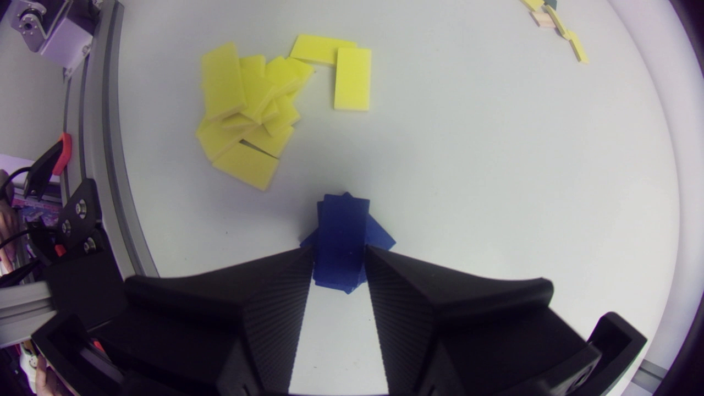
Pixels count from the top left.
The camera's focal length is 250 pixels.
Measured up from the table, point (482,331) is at 0.10 m.
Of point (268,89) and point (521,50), point (521,50) is lower.
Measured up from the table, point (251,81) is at 0.04 m.
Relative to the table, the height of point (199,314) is 0.10 m.
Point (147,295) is 0.10 m above the table.
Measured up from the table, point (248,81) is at 0.04 m.
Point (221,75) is 0.05 m above the table.
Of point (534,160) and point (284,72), point (534,160) is lower.
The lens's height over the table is 0.15 m.
